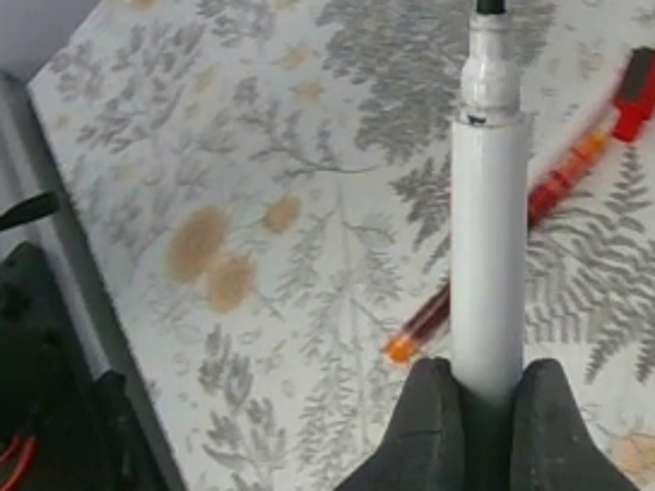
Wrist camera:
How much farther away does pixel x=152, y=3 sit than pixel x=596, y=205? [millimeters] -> 291 millimetres
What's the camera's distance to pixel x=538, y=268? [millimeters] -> 372 millimetres
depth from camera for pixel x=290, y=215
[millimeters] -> 480 millimetres
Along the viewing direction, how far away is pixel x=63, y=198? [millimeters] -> 628 millimetres
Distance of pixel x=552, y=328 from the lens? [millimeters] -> 356 millimetres
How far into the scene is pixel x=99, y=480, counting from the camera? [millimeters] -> 473 millimetres
